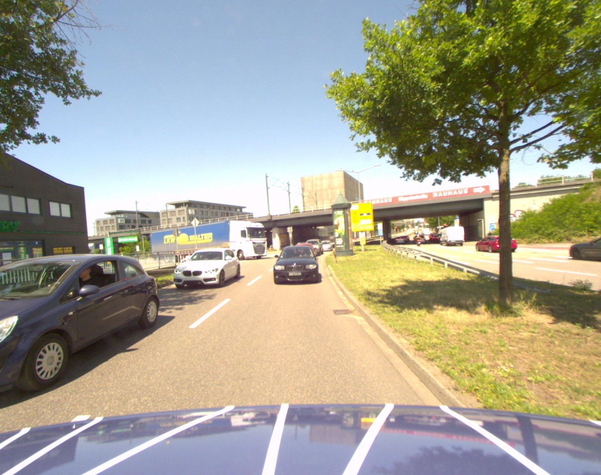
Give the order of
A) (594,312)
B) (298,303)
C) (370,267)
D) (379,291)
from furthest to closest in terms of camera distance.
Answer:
(370,267)
(379,291)
(298,303)
(594,312)

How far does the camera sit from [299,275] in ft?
37.5

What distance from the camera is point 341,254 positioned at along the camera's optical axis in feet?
83.9

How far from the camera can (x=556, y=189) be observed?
4063cm

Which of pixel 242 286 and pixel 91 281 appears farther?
pixel 242 286

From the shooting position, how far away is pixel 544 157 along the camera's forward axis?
16.8 feet

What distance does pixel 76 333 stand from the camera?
146 inches

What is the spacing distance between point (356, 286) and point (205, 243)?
26.1 meters

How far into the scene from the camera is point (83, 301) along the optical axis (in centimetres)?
447

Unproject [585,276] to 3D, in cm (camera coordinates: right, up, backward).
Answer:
(1068, -149, -1220)

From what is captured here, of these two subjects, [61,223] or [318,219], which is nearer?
[61,223]

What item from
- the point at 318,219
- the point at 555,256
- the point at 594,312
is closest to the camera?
the point at 594,312

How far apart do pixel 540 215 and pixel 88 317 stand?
148ft

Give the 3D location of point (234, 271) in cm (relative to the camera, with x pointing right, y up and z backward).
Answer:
(-289, -148, -1326)

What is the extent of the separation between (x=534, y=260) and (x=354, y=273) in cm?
1299

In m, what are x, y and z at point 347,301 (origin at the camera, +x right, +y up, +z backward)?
(1.20, -1.68, -8.09)

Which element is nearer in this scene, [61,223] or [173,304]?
[173,304]

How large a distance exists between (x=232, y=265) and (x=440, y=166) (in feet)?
30.4

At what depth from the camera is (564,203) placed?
119 ft

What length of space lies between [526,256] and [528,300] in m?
18.9

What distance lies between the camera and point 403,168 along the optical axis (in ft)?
19.8

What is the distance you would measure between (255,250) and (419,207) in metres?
31.6

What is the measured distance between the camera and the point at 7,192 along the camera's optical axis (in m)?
18.3
